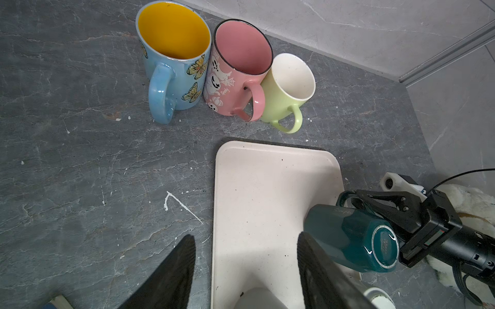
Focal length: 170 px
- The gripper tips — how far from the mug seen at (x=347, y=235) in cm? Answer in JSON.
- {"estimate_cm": 21.1}
